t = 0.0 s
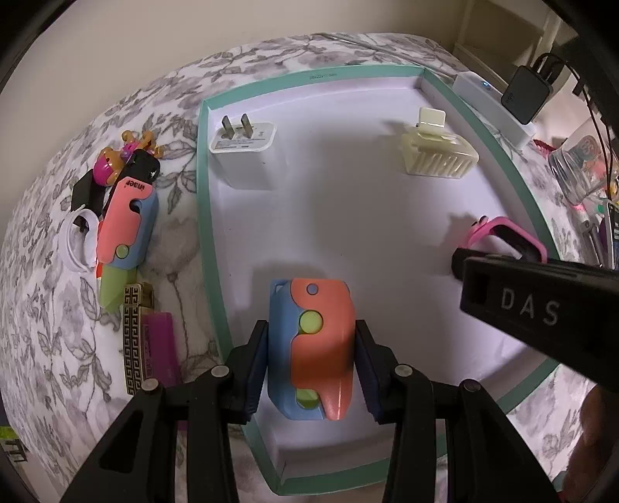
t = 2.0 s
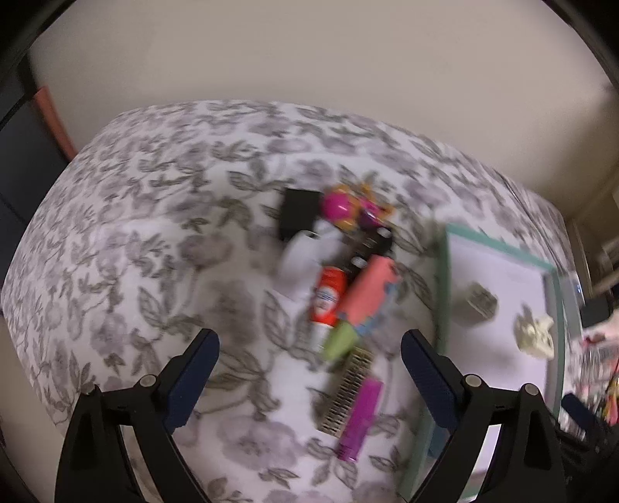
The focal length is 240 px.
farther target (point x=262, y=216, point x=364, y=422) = point x=262, y=216
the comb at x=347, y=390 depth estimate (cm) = 17.9
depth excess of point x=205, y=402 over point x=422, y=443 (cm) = 3.5
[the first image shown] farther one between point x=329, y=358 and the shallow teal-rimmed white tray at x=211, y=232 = shallow teal-rimmed white tray at x=211, y=232
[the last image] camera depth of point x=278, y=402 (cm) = 18.6
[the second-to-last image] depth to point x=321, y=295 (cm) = 10.6
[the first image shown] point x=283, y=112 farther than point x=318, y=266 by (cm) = 4.3
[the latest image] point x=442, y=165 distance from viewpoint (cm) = 32.2
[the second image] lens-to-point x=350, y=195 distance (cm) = 24.2
